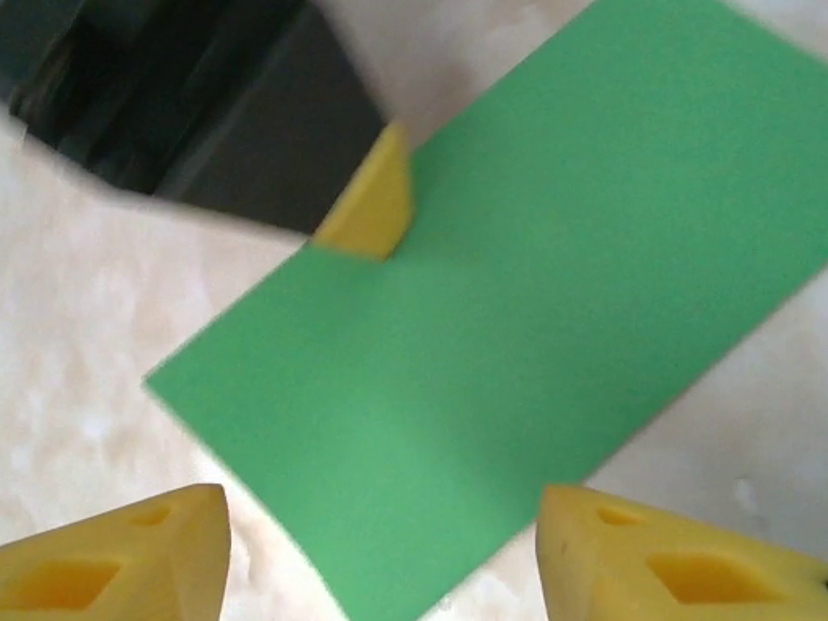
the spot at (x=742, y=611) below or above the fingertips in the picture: below
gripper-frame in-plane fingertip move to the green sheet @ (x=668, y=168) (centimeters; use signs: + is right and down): (8, -2)
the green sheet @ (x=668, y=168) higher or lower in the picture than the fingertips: higher
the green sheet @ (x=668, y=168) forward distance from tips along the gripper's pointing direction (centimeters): 11
